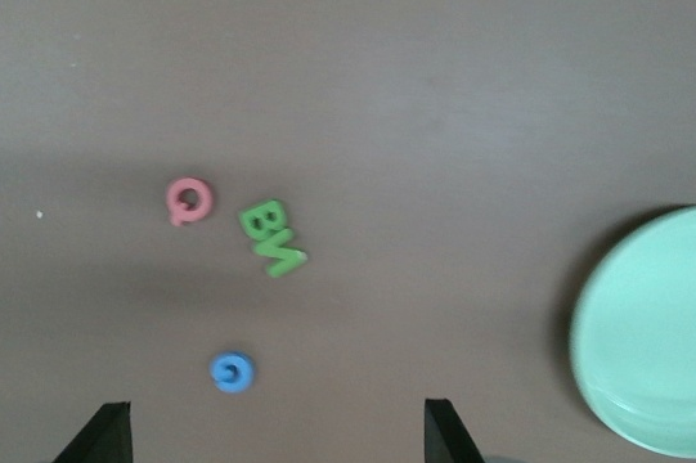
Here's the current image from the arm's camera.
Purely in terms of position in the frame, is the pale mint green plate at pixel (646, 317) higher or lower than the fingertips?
In the frame, the pale mint green plate at pixel (646, 317) appears higher than the fingertips.
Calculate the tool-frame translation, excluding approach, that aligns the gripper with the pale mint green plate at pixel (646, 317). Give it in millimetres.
The gripper should go 276 mm to the right and 35 mm down.
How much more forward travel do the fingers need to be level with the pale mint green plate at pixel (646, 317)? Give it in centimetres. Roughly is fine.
22 cm.
